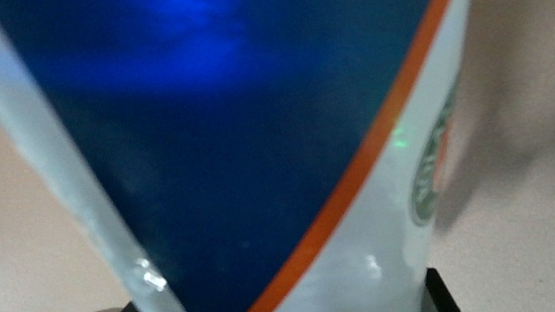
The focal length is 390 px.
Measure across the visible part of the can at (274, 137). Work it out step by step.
Physical span ≈ 13.3 cm
Edges: (12, 137), (441, 137)
Span in the image = 441 − 12 = 429 px
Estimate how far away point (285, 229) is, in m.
0.096
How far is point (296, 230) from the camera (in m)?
0.097
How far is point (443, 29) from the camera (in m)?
0.097
